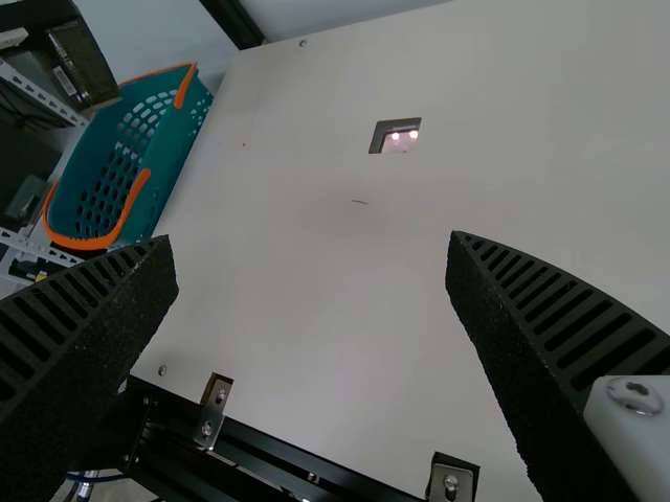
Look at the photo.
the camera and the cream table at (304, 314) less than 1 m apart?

yep

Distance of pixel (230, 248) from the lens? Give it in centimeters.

58.2 cm

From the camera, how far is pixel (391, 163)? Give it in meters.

0.508 m

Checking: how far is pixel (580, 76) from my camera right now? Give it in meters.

0.435 m

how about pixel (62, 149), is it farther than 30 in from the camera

yep

